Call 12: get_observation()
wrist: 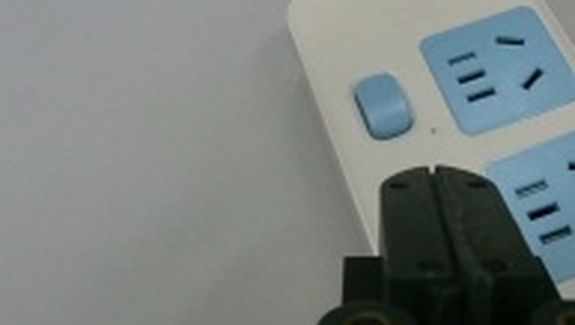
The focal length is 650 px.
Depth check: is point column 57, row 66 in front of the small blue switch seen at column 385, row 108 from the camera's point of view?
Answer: no
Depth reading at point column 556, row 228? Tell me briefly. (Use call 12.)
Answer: Depth: 5.7 inches.
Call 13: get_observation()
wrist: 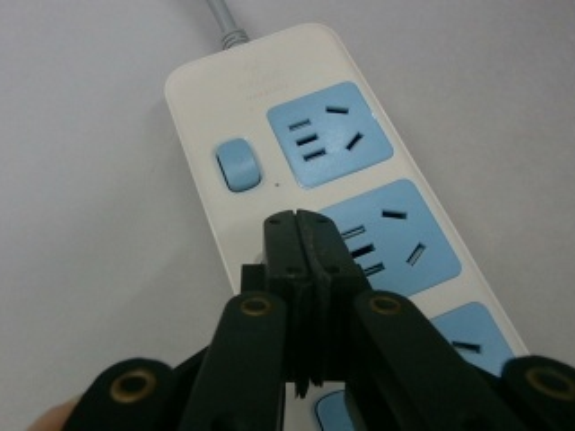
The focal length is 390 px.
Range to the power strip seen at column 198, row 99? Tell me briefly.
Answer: I'd estimate 5.7 inches.
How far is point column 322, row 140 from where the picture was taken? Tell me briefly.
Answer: It's about 5.3 inches away.
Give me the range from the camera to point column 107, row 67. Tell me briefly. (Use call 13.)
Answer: Close to 7.3 inches.
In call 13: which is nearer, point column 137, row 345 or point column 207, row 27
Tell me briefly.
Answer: Point column 137, row 345 is nearer the lens.
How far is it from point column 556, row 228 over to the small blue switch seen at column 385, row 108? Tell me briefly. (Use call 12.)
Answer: My estimate is 2.1 inches.
